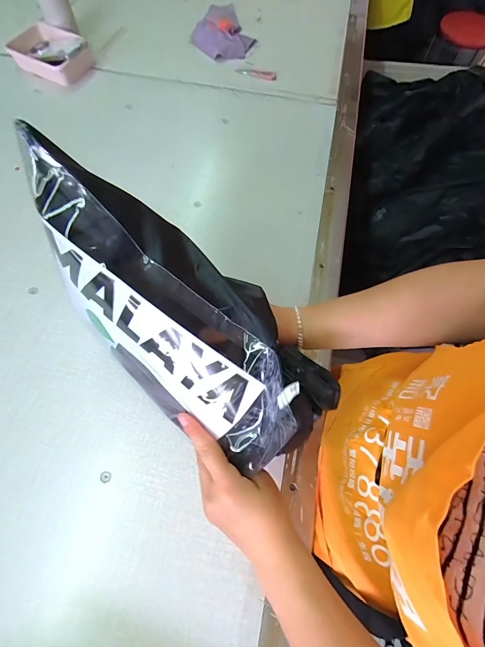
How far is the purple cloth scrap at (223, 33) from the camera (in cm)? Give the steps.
Edges: (203, 17), (248, 52)
Real size ≈ 14.7 cm
Apparent size = sqrt((248 - 203)^2 + (52 - 17)^2) = 57 px
Focal length ≈ 320 px
Depth = focal length * real size / apparent size = 320 * 14.7 / 57 = 82.5 cm
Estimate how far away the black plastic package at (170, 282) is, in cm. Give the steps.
Edges: (15, 119), (296, 446)
Real size ≈ 36.7 cm
Apparent size = sqrt((296 - 15)^2 + (446 - 119)^2) = 431 px
Depth = focal length * real size / apparent size = 320 * 36.7 / 431 = 27.2 cm
